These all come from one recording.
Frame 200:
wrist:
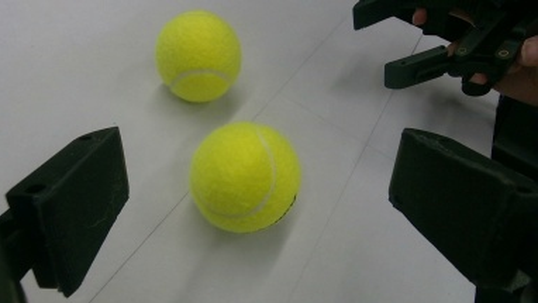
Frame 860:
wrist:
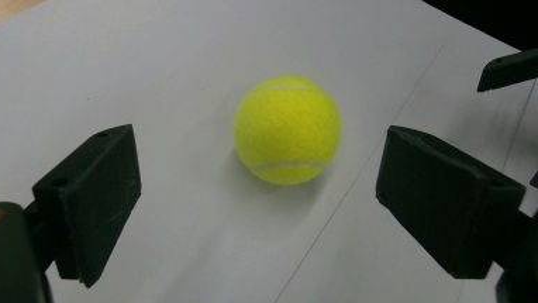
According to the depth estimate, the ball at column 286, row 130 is 0.164 metres from the camera.
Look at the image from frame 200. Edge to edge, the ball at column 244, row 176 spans 0.063 metres.
